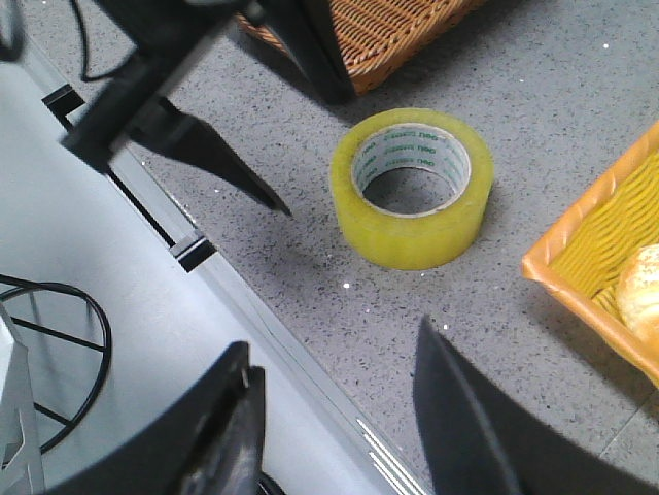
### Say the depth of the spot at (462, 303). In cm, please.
34.3 centimeters.

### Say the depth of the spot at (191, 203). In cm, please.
41.5 centimeters.

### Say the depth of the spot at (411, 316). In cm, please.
34.2 centimeters.

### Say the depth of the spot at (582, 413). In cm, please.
29.8 centimeters.

